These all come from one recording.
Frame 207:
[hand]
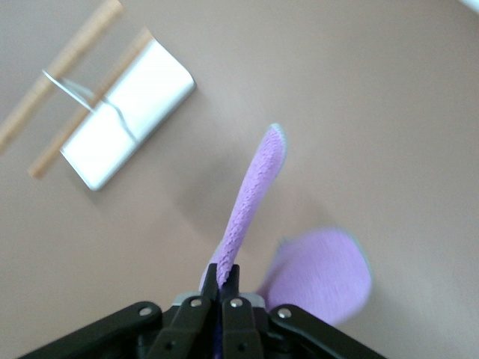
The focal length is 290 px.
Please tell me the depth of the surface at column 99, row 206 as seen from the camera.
approx. 46.8 centimetres
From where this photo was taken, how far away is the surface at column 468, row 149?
approx. 35.9 centimetres
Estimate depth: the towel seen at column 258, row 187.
approx. 15.3 centimetres
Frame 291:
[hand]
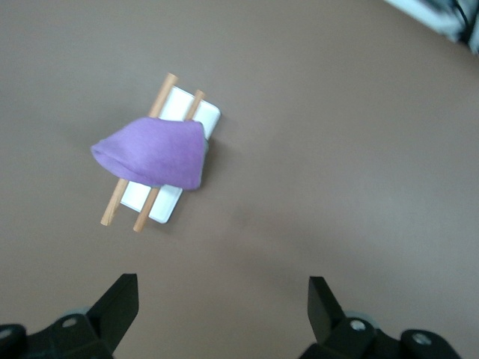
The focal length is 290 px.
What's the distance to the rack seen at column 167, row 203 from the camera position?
approx. 55.1 centimetres
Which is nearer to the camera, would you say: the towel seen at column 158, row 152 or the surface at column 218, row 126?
the towel seen at column 158, row 152
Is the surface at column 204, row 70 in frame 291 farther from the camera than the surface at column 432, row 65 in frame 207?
yes
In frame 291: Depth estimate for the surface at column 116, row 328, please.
approx. 12.7 centimetres
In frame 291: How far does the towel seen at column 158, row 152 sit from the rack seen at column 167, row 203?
approx. 15.7 centimetres
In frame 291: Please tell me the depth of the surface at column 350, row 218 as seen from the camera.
approx. 55.9 centimetres
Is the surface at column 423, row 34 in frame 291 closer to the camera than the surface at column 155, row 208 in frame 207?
no
